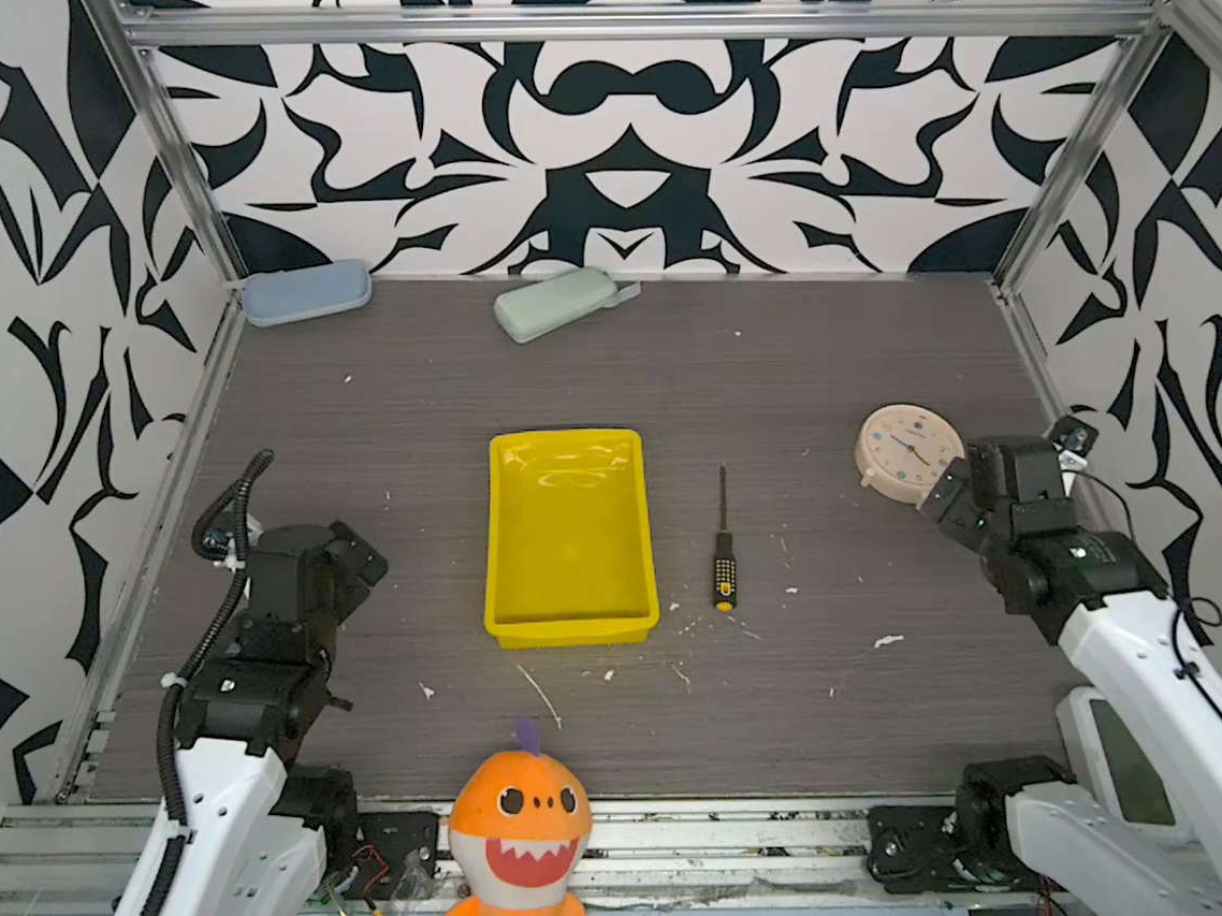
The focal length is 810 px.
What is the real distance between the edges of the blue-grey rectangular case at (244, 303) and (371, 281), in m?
0.181
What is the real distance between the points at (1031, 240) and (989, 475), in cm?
69.8
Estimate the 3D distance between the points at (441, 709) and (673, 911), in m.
0.290
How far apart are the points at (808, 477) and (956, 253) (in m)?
0.480
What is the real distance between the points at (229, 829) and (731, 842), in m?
0.473
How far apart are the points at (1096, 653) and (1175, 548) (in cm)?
53.0
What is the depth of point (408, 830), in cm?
76.0
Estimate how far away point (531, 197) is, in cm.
117.3
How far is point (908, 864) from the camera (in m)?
0.742
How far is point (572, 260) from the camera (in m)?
1.254
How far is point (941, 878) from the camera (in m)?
0.735
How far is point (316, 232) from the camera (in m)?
1.210
